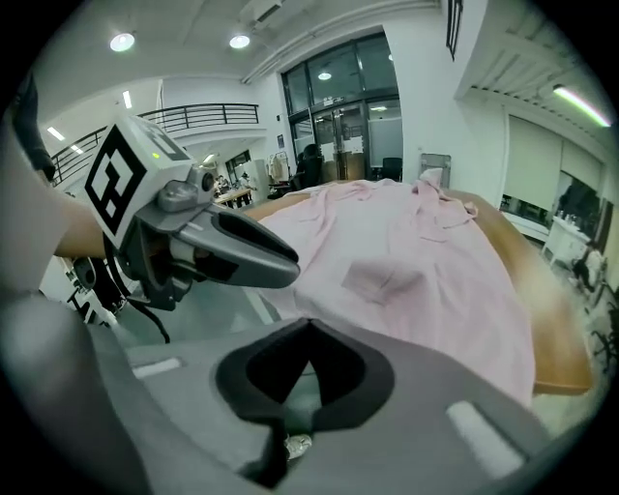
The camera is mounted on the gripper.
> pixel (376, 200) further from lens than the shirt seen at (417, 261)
Yes.
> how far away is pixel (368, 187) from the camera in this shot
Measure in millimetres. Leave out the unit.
596
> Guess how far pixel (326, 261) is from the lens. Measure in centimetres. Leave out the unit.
23.0
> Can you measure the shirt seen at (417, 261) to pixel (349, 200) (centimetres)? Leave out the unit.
36.8
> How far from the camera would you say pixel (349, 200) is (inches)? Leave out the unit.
19.7
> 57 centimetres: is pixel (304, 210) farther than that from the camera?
No.
